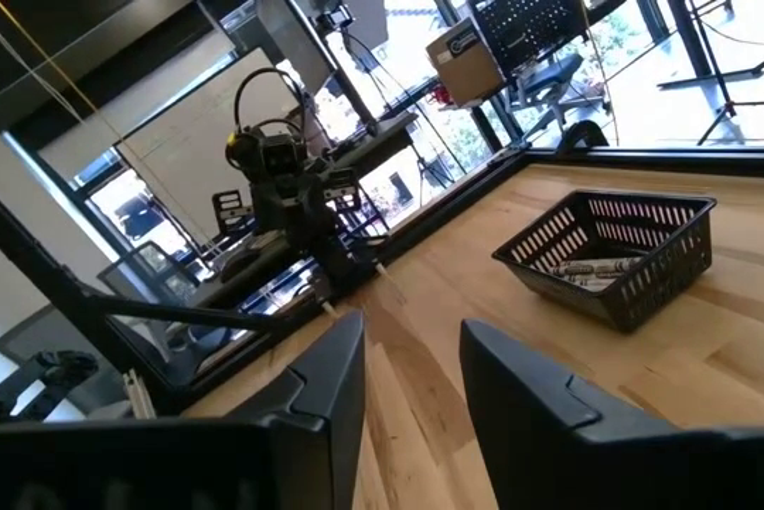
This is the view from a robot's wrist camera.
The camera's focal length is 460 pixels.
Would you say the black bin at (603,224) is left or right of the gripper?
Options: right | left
right
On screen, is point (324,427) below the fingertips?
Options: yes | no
yes
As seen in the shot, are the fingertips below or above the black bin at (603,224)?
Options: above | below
below
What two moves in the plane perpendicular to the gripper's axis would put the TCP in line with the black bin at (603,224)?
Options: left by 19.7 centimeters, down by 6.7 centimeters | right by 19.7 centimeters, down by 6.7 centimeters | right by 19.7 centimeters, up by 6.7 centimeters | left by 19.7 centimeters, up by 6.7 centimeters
right by 19.7 centimeters, down by 6.7 centimeters
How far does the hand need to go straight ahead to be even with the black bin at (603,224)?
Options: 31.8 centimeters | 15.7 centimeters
31.8 centimeters
